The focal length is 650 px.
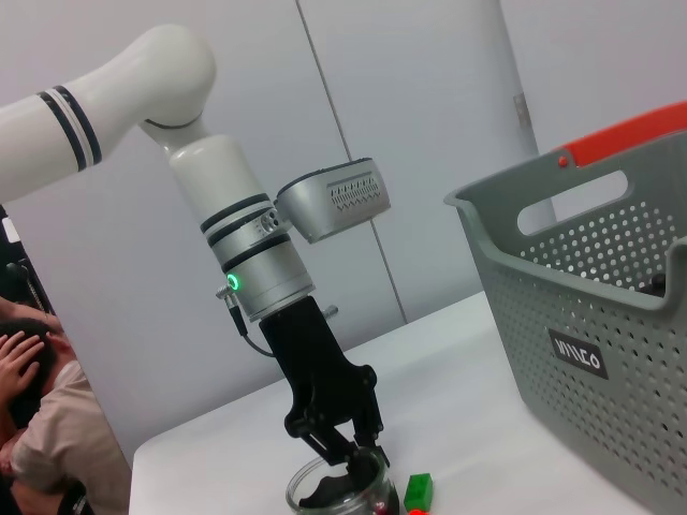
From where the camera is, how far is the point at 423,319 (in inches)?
33.95

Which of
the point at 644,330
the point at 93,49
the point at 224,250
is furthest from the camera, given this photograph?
the point at 93,49

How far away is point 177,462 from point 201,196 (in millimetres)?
348

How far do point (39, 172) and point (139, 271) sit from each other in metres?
0.362

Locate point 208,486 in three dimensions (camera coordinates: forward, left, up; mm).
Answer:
(629, 136, -217)

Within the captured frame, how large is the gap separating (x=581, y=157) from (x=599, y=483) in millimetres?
282

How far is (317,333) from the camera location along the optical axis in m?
0.484

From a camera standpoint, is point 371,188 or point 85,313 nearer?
point 371,188

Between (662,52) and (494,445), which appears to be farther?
(662,52)

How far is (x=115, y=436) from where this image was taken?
816mm

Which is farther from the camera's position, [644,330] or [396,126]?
[396,126]

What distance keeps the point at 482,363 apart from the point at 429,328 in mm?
145

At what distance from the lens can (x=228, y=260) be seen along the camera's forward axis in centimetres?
48.7

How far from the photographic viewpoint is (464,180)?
0.893 m

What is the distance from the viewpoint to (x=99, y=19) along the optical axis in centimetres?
74.2

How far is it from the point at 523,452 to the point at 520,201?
212mm

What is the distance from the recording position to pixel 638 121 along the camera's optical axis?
1.924ft

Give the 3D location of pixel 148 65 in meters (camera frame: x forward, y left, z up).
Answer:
(0.465, 0.143, 0.139)

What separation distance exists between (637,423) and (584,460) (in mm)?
119

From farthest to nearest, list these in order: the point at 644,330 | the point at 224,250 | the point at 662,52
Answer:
the point at 662,52, the point at 224,250, the point at 644,330

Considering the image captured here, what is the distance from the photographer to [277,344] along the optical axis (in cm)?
48.3

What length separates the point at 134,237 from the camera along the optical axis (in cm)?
79.0

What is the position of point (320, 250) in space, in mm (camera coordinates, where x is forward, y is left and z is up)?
(855, 39, 14)
